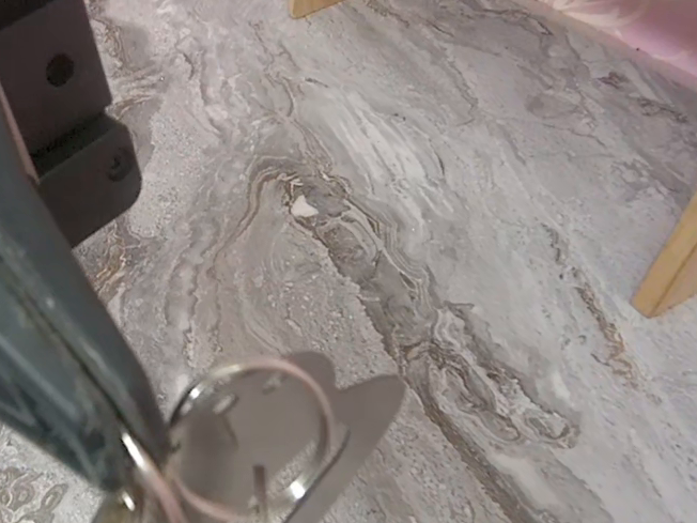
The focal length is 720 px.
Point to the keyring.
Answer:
(325, 436)

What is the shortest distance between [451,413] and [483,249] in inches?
5.12

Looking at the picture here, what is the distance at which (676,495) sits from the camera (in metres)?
0.473

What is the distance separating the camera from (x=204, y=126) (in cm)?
62.4

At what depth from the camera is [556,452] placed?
0.479 m

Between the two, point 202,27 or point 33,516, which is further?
point 202,27

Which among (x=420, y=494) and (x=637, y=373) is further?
(x=637, y=373)

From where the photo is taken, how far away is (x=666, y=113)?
2.225ft

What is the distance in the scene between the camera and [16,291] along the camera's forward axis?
0.080 meters

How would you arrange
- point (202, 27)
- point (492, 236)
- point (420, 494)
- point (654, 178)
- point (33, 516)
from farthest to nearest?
point (202, 27)
point (654, 178)
point (492, 236)
point (420, 494)
point (33, 516)

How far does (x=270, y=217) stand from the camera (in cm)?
56.6

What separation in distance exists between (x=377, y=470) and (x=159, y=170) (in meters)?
0.280

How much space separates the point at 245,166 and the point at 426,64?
0.197 meters

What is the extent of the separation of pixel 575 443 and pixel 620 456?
0.022 metres

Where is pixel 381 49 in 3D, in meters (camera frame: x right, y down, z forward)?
(0.022, -0.181, 0.707)

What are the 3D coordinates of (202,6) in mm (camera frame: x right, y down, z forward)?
(-148, -246, 735)

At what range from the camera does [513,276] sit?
55.6cm

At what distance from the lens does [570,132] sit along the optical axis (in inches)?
25.79
